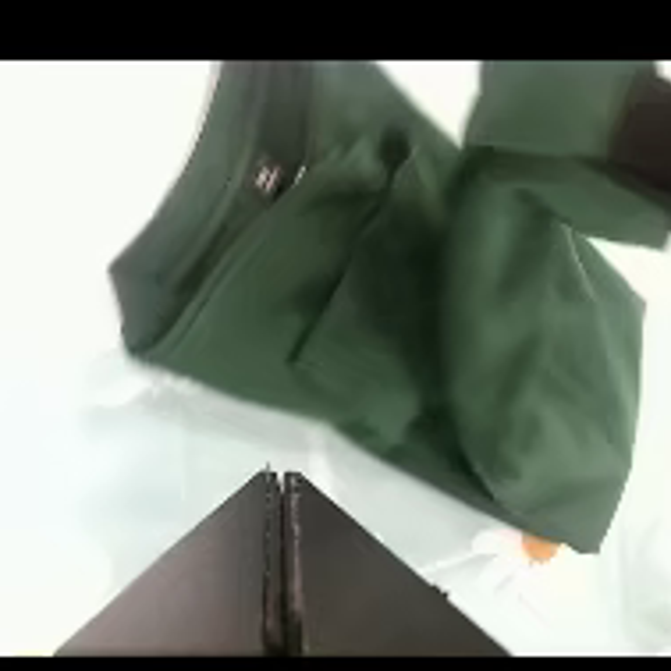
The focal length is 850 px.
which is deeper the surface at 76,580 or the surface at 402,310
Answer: The surface at 402,310
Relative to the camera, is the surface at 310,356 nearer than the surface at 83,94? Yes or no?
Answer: No
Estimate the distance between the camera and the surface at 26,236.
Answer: About 319 mm
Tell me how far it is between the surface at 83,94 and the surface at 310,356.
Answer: About 147 mm
